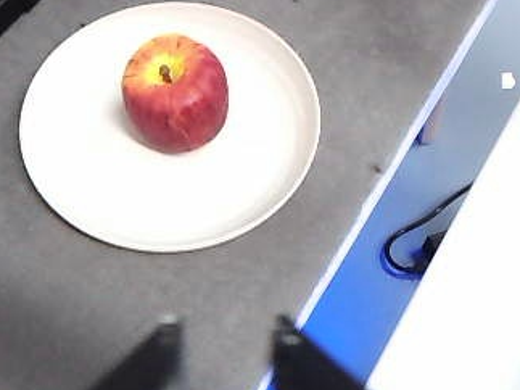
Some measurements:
Where would you grab the red apple, its left or right side, to pull it in toward the middle of the image?
Right
If a pan meant to centre the red apple went the wrong way, which edge of the view would the red apple drift toward, right or left?
Left
